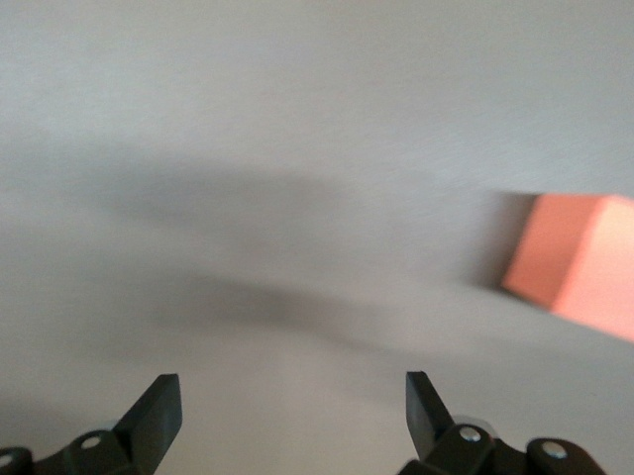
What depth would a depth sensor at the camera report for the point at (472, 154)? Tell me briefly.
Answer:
Maybe 22.8 centimetres.
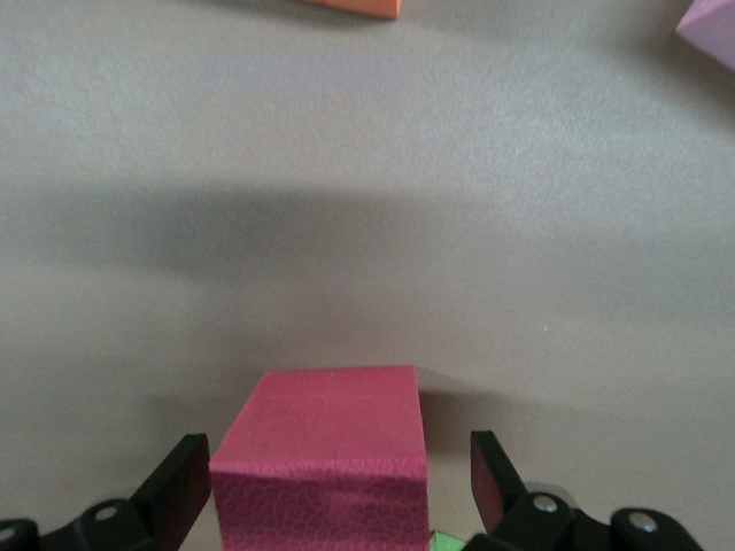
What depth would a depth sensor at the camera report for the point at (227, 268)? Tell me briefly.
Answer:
Maybe 16.9 centimetres.
